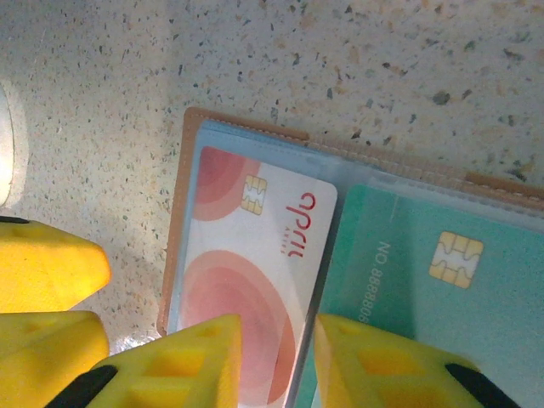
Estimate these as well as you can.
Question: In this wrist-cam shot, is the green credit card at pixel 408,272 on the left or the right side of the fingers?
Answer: right

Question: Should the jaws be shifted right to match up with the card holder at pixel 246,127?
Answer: nope

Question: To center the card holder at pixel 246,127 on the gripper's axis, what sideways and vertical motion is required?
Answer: 1.1 centimeters to the left and 4.5 centimeters up

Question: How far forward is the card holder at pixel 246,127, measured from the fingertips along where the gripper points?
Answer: about 5.1 centimeters

